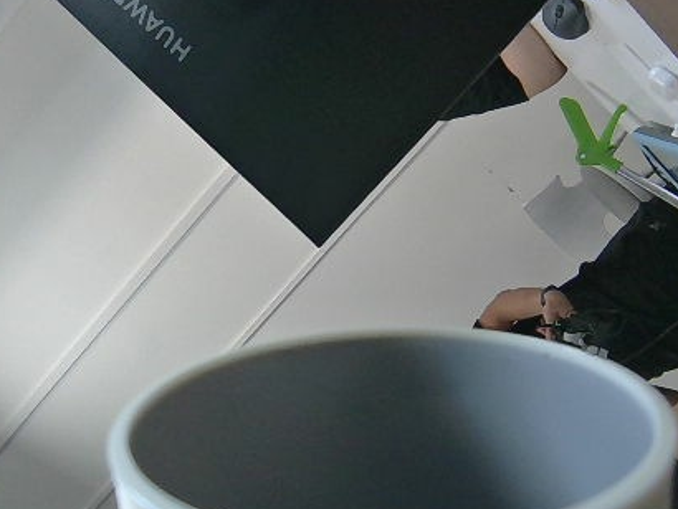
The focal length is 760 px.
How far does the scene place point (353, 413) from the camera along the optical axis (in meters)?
0.15

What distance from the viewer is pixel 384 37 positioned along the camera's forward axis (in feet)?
2.30

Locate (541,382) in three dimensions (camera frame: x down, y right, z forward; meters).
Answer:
(0.023, 0.037, 0.139)

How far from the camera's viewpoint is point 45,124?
2.53 m

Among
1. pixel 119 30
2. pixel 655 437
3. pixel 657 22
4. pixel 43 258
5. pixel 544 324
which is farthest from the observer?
pixel 43 258

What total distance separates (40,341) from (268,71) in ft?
7.45

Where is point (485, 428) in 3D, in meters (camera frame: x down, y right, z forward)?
(0.034, 0.028, 0.147)

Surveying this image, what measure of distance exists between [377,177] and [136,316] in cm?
217.1

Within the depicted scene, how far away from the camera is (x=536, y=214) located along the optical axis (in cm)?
237.6

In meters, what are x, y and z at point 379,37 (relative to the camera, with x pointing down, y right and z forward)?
(-0.197, 0.037, 0.702)

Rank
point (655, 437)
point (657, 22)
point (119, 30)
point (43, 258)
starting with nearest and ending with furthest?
point (655, 437), point (657, 22), point (119, 30), point (43, 258)

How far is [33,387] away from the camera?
107.58 inches

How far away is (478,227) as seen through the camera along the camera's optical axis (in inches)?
109.36

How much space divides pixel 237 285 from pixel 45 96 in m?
0.90

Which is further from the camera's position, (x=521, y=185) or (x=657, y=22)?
(x=521, y=185)

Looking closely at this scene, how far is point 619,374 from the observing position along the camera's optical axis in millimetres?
128

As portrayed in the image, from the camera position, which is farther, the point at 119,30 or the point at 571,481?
the point at 119,30

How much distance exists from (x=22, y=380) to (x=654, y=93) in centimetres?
234.9

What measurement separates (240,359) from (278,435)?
0.02 m

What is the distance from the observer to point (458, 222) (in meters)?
2.76

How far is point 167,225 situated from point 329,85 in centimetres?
203.2

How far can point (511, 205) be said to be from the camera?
2.77 m

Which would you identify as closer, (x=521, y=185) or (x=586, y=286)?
(x=586, y=286)
